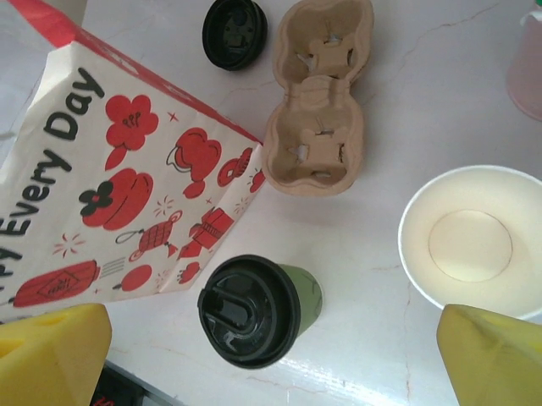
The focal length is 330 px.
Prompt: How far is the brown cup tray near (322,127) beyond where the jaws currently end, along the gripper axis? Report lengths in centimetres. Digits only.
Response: 29.1

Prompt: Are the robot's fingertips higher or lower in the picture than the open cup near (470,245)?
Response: Lower.

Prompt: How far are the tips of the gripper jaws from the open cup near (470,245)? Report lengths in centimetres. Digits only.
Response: 24.7

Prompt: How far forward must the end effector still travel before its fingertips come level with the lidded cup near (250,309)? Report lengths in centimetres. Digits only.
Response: 12.1

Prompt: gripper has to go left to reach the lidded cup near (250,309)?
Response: Yes.

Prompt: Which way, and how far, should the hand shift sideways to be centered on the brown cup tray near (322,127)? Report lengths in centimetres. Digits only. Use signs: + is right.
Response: 5.3

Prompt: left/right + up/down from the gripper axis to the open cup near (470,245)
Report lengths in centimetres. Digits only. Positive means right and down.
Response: (16.5, 8.4)

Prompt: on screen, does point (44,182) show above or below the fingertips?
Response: Above.

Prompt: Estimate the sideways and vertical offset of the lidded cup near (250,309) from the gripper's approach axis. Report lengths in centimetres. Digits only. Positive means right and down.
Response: (-1.7, 11.4)

